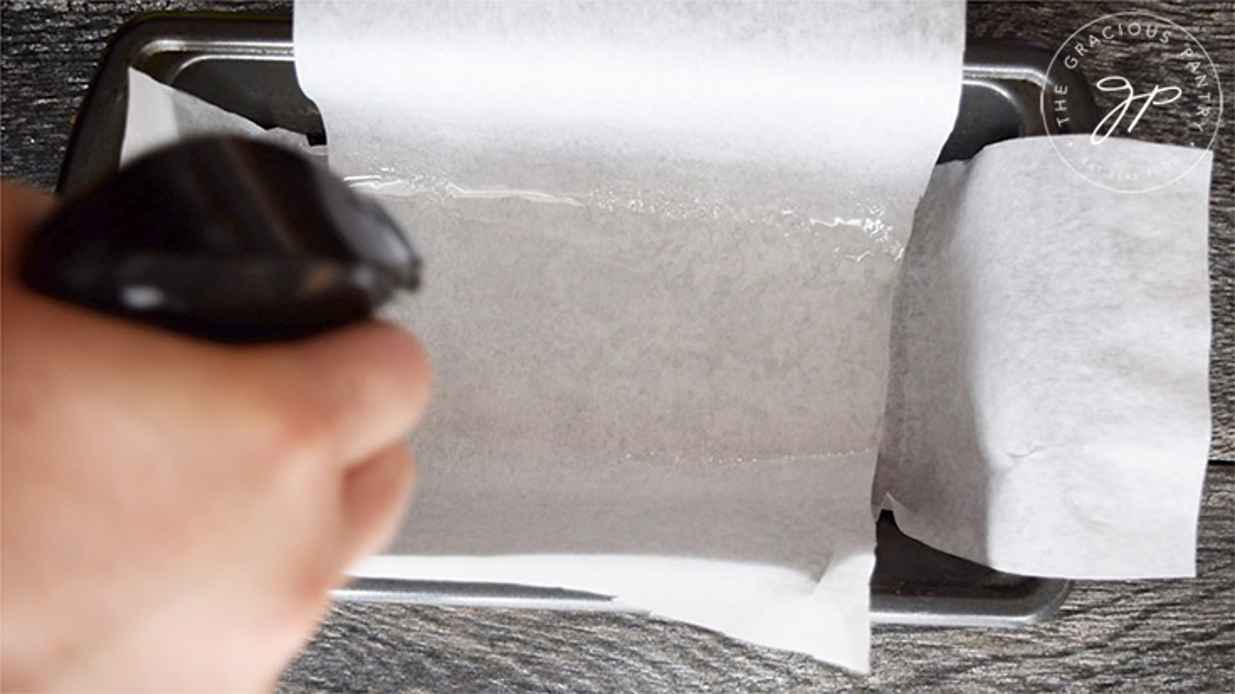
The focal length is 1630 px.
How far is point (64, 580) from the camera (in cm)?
24.4
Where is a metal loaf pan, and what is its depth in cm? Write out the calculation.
Location: (278, 98)
Edges: (101, 64), (1067, 585)
Span in pixels = sqrt((1067 - 101)^2 + (585 - 64)^2) = 1098 px
True span ≈ 26.7 cm
Depth = focal length * true span / span in pixels = 1630 * 26.7 / 1098 = 39.6 cm
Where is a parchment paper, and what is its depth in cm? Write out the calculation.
Location: (1054, 363)
Edges: (1044, 575), (1064, 138)
Span in pixels = sqrt((1064 - 1044)^2 + (575 - 138)^2) = 437 px
True span ≈ 10.3 cm
Depth = focal length * true span / span in pixels = 1630 * 10.3 / 437 = 38.4 cm
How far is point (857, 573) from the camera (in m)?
0.364
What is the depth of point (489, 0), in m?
0.397
